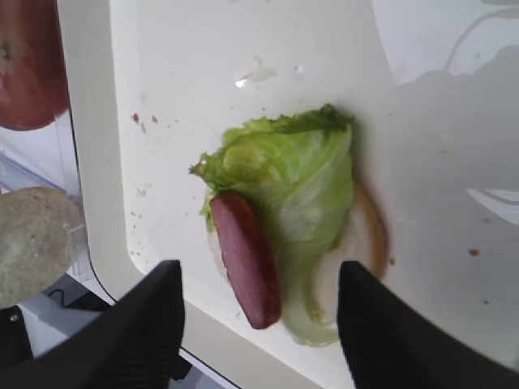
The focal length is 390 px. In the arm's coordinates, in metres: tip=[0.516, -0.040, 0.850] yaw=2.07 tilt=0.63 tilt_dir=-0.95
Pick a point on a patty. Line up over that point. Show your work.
Patty: pixel (246, 254)
Spot straight below the gripper: (324, 231)
Offset right in the picture ≈ -0.025 m
Offset up in the picture ≈ -0.013 m
Picture right, in the arm's axes = (cos(yaw), sin(yaw)) = (cos(2.07), sin(2.07)) = (-0.479, 0.878)
Picture up, in the arm's axes = (-sin(yaw), cos(yaw)) = (-0.878, -0.479)
Move = offset right * picture right + offset up * picture up = -0.025 * (-0.479, 0.878) + (-0.013) * (-0.878, -0.479) = (0.023, -0.016) m
Target = tip + move = (0.516, -0.040) + (0.023, -0.016) = (0.539, -0.056) m
Distance to move = sqrt(0.023^2 + (-0.016)^2) = 0.028 m
Lined up before the move (within 0.02 m)? 0.028 >= 0.02, so no
